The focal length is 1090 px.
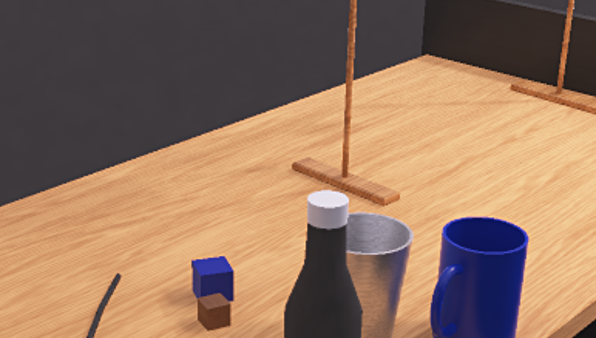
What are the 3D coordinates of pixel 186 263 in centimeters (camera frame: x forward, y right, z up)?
(119.5, -12.3, -10.4)

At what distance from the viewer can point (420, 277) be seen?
1.179m

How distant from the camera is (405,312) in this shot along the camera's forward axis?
1107 millimetres

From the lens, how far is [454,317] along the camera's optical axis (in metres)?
1.022

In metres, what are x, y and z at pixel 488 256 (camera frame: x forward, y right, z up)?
(0.987, 0.173, -0.080)

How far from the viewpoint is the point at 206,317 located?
106.0 centimetres

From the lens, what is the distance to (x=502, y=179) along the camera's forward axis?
1437mm

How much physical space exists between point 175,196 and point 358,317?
0.580m

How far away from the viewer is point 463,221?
105.5cm

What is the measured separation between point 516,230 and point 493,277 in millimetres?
68

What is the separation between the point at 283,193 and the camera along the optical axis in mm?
1377

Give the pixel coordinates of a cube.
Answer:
[213,278]

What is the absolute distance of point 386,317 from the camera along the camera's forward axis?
1.017 metres
